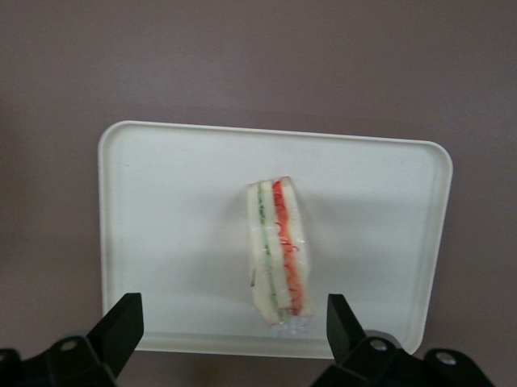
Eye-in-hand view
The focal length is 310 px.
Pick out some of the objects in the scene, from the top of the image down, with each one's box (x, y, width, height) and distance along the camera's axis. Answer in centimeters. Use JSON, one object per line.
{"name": "white plastic tray", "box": [99, 121, 353, 237], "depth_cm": 35.3}
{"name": "wrapped sandwich", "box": [247, 177, 66, 149], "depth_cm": 28.6}

